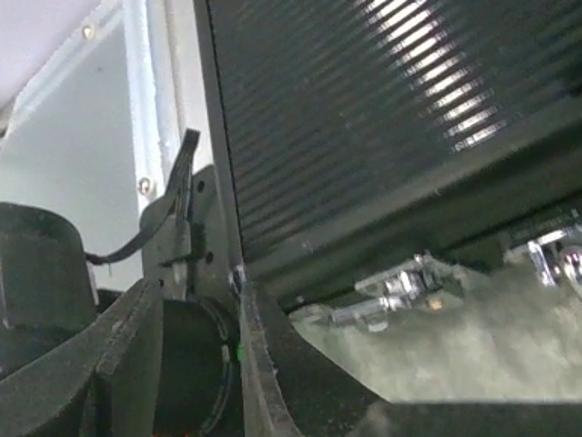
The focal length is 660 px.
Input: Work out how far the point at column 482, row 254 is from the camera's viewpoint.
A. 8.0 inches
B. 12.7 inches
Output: A
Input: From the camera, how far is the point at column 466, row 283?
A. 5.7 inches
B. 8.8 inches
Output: B
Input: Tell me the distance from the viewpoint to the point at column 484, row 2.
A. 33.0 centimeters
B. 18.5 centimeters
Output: B
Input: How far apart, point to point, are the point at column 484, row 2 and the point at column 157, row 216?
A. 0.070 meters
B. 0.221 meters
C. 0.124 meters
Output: B
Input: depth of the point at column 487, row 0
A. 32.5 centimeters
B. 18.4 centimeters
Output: B
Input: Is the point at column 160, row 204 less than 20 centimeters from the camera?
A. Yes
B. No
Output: B
